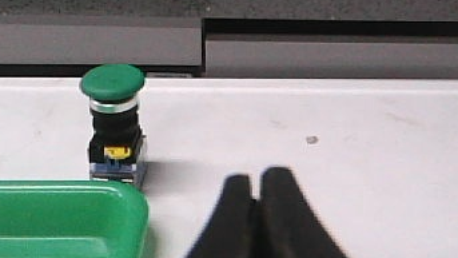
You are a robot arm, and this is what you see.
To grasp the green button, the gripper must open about 37 millimeters.
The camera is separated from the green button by 394 millimeters.
